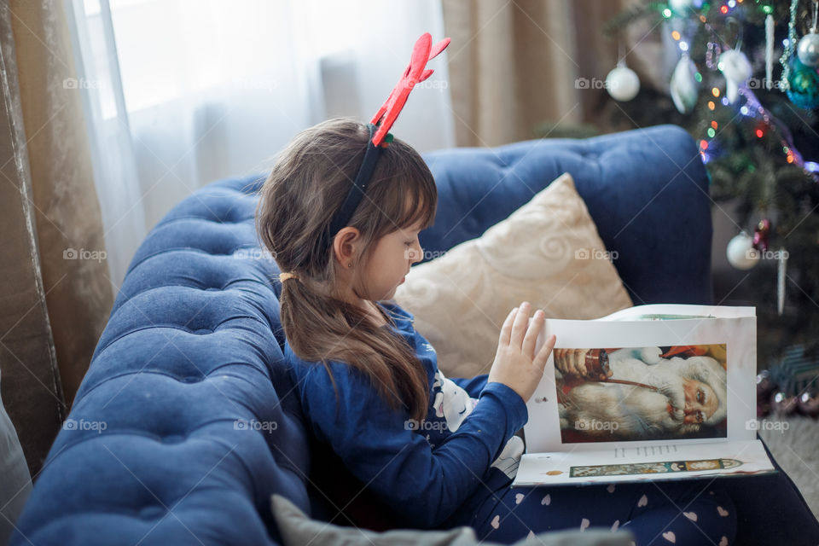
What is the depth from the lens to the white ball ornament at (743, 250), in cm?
180.0
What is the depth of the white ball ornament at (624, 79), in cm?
199.2
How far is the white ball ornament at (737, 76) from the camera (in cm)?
165.4
